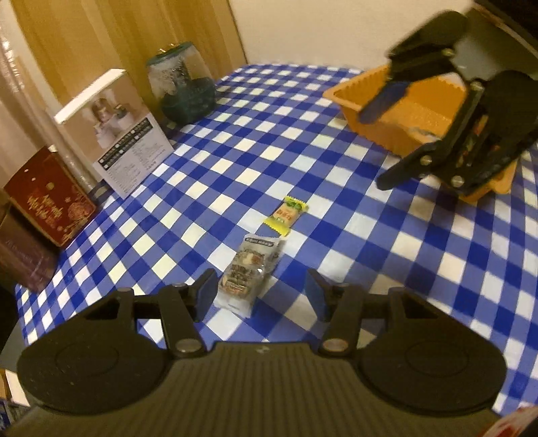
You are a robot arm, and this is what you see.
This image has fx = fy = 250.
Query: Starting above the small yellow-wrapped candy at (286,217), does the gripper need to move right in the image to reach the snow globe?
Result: No.
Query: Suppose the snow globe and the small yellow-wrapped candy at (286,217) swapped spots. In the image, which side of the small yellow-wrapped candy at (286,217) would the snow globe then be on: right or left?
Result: Right.
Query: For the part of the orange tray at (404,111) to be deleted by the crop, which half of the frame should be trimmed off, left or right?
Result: Right.
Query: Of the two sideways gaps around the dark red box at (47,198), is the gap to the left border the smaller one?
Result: Yes.
